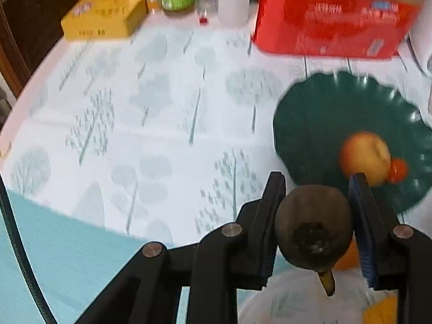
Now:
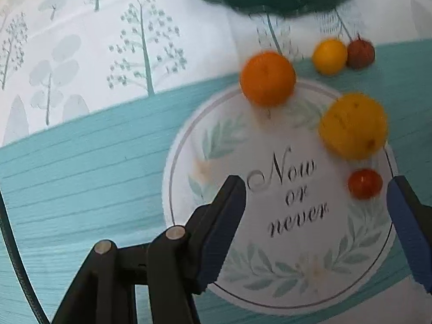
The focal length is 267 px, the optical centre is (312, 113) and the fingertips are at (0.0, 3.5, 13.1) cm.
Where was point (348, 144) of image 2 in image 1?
out of view
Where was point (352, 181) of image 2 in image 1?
out of view
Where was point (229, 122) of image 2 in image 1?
[296, 294]
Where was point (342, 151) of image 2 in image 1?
out of view
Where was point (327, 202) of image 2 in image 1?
out of view
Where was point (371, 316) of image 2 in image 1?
out of view
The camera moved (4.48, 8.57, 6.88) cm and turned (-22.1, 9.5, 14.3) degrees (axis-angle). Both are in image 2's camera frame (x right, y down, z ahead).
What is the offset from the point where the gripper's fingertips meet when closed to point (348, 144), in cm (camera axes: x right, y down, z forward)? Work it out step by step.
Same point in image 1: out of view, so can't triangulate
Estimated depth ≈ 19.4 cm
Right of the camera = (x − centre x) × depth / focal length = (348 − 312) × 19.4 / 267 = 2.6 cm
Down from the camera = (y − centre y) × depth / focal length = (144 − 113) × 19.4 / 267 = 2.3 cm
From the fingertips = (right, down, depth) − fingertips = (2.6, 2.3, 19.4) − (0.0, 3.5, 13.1) = (2.6, -1.2, 6.3) cm
Between the fingers? no
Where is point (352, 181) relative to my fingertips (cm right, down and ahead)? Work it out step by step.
Same point in image 1: out of view, so can't triangulate
Estimated depth ≈ 20.7 cm
Right of the camera ≈ 3.2 cm
Down from the camera ≈ 5.4 cm
From the fingertips = (right, down, depth) − fingertips = (3.2, 5.4, 20.7) − (0.0, 3.5, 13.1) = (3.2, 1.9, 7.6) cm
Between the fingers? no
